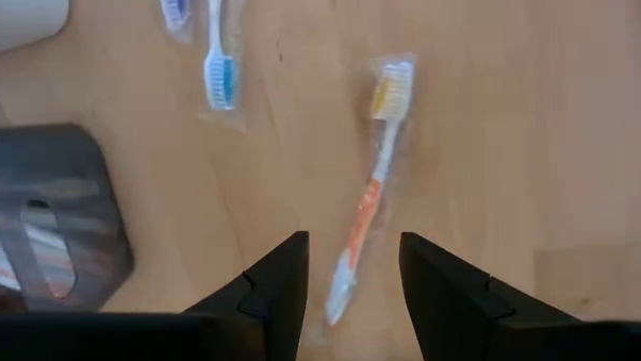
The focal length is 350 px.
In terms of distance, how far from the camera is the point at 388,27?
0.18 m

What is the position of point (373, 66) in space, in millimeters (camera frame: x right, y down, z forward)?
(29, -62, 189)

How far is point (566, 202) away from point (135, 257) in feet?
0.95

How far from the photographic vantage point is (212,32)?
0.638 ft

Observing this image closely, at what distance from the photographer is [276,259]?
83 mm

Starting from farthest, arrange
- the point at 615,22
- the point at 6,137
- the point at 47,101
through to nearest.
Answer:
1. the point at 47,101
2. the point at 6,137
3. the point at 615,22

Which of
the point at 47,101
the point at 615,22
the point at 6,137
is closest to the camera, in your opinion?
the point at 615,22

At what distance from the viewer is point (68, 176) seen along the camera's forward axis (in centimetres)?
20.7

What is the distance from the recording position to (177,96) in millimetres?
212

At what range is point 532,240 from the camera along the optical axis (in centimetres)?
20.3

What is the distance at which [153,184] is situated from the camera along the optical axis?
9.19 inches

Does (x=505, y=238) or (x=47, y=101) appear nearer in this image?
(x=505, y=238)

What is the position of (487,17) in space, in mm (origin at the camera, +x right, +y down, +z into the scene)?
(84, -82, 173)

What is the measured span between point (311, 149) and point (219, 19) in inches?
3.51

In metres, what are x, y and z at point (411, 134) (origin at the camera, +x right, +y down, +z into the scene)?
(0.052, -0.026, 0.197)

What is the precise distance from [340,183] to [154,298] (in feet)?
0.57

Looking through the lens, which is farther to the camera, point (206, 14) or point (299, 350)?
point (299, 350)

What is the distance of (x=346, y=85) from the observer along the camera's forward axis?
0.638 feet

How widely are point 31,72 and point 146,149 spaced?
8.8cm

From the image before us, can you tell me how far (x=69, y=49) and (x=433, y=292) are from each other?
25.1cm

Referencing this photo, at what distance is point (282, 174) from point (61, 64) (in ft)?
0.52

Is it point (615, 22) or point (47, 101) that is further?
point (47, 101)

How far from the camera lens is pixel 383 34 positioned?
7.22 inches
